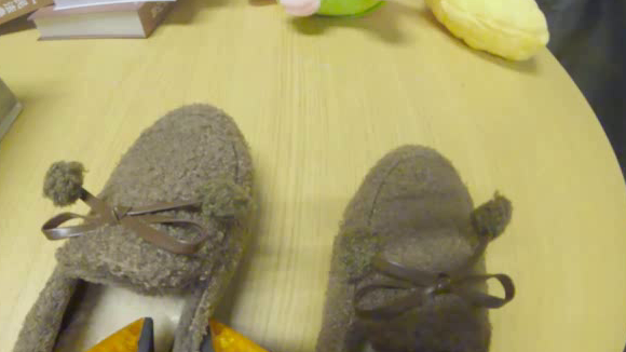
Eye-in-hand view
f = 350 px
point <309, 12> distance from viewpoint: 33.2 centimetres.
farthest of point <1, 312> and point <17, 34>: Point <17, 34>.
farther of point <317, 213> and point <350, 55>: Point <350, 55>.
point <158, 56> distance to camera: 31.3 centimetres.
